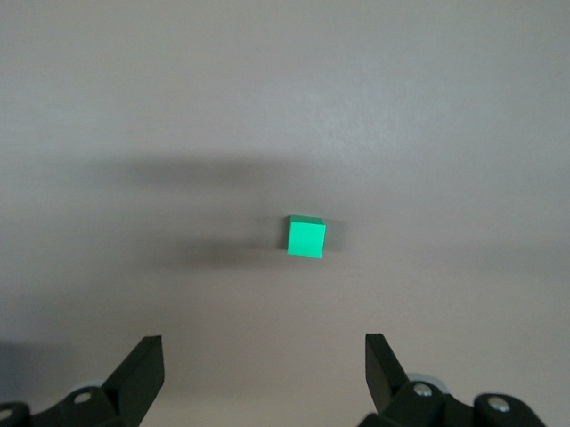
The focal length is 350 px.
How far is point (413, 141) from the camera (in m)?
0.356
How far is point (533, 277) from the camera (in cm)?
38.5
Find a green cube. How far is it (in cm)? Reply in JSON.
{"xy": [307, 230], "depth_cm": 34.5}
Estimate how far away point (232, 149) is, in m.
0.359
